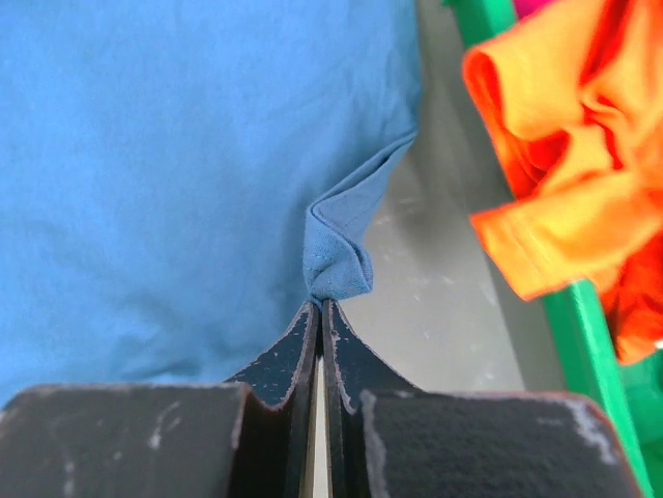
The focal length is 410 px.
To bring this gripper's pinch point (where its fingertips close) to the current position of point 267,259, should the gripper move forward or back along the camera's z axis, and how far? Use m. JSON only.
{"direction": "forward", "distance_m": 0.093}

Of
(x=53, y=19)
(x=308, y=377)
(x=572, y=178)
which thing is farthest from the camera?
(x=53, y=19)

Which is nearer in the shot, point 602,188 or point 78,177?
point 602,188

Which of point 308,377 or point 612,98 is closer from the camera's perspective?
point 308,377

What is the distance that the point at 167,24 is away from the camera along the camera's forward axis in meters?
0.22

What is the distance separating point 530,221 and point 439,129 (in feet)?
0.35

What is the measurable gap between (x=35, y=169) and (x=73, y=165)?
21 millimetres

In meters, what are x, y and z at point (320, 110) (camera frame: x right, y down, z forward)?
(-0.006, -0.081, 0.232)

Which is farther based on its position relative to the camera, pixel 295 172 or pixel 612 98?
pixel 295 172

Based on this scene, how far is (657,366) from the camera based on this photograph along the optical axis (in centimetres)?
25.7

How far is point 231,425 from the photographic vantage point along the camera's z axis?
1.23 inches

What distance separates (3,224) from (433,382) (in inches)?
10.72

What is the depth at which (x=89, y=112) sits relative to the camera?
8.98 inches

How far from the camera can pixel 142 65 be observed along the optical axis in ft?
0.74

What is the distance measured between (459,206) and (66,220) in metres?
0.23

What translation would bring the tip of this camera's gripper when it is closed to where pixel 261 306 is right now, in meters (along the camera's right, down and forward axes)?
(-0.038, 0.012, 0.095)

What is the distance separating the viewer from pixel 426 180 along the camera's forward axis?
24.4 centimetres

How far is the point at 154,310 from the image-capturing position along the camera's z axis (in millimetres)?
241

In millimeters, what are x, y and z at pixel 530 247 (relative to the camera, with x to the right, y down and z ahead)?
(78, -2, 157)

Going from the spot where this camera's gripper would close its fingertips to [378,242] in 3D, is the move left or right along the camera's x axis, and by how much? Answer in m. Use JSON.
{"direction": "right", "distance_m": 0.032}

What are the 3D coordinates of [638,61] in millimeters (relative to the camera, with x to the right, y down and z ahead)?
(113, -70, 148)

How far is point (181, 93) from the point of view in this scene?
229 mm

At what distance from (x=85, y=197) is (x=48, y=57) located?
78mm

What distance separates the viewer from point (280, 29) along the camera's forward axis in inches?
8.82

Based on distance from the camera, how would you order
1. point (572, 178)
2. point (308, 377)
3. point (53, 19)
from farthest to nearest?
point (53, 19) > point (572, 178) > point (308, 377)

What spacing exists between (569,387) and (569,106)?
18.2 cm

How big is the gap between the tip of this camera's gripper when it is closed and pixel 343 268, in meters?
0.02
